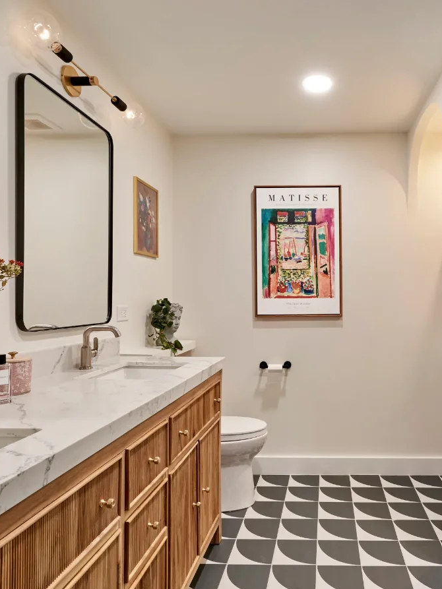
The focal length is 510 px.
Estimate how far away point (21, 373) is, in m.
1.608
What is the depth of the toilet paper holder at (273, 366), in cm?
351.6
